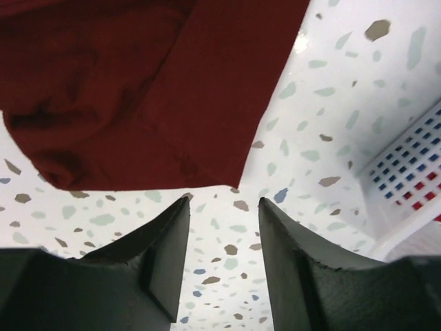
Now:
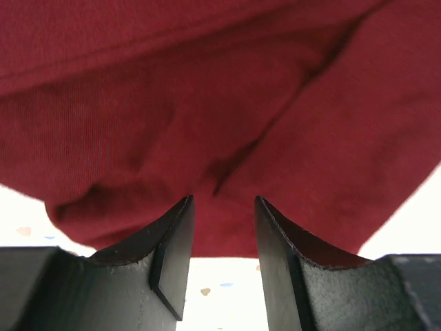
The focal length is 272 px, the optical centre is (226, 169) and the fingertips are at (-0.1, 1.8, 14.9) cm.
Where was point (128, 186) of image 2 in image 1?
[68, 112]
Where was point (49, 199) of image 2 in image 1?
[6, 107]
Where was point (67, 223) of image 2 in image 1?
[20, 131]
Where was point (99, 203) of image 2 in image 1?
[46, 119]
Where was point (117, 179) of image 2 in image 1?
[59, 107]
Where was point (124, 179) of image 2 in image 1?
[64, 107]
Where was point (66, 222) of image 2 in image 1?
[19, 130]
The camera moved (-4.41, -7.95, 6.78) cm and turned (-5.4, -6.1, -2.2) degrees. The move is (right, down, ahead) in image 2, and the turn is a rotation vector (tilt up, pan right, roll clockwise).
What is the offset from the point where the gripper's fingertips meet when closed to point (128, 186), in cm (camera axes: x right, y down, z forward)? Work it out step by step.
In image 1: (68, 112)
Lens distortion: small
Corrected for the turn = (68, 112) rotated by (5.4, 6.1, 2.2) degrees = (104, 83)
Shift in y = 83 - 186 = -103 px
Pixels from centre = 83 - 169 = -86 px
Depth = (focal length * move down - pixels from centre * move ahead) / shift = (272 * (-7.95) - (-86) * 6.78) / (-103) = (-2162.4 - (-583.08)) / (-103) = -1579.32 / (-103) = 15.3 cm
Right of the camera = (x - centre x) * depth / focal length = (128 - 226) * 15.3 / 272 = -5.5 cm
Down from the camera = (y - centre y) * depth / focal length = (186 - 169) * 15.3 / 272 = 1.0 cm
From the fingertips = (right, down, depth) - fingertips = (-5.5, 1.0, 15.3) - (-0.1, 1.8, 14.9) = (-5.4, -0.8, 0.4) cm
If I closed now, would that point be between the fingertips? no
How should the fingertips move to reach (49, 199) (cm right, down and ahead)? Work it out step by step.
In image 1: (6, 107)
Lens distortion: small
Corrected for the turn = (6, 107) rotated by (5.4, 6.1, 2.2) degrees = (48, 78)
Shift in y = 78 - 199 = -121 px
Pixels from centre = 78 - 169 = -91 px
Depth = (focal length * move down - pixels from centre * move ahead) / shift = (272 * (-7.95) - (-91) * 6.78) / (-121) = (-2162.4 - (-616.98)) / (-121) = -1545.42 / (-121) = 12.8 cm
Right of the camera = (x - centre x) * depth / focal length = (49 - 226) * 12.8 / 272 = -8.3 cm
Down from the camera = (y - centre y) * depth / focal length = (199 - 169) * 12.8 / 272 = 1.4 cm
From the fingertips = (right, down, depth) - fingertips = (-8.3, 1.4, 12.8) - (-0.1, 1.8, 14.9) = (-8.2, -0.4, -2.1) cm
If I closed now, would that point be between the fingertips? no
